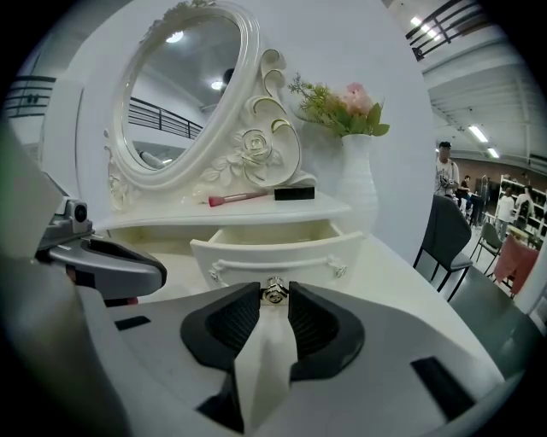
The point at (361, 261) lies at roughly 17.3 cm from the camera.
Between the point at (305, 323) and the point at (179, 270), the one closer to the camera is the point at (305, 323).
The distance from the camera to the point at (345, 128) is 18.5 cm.
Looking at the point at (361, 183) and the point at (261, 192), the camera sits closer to the point at (361, 183).
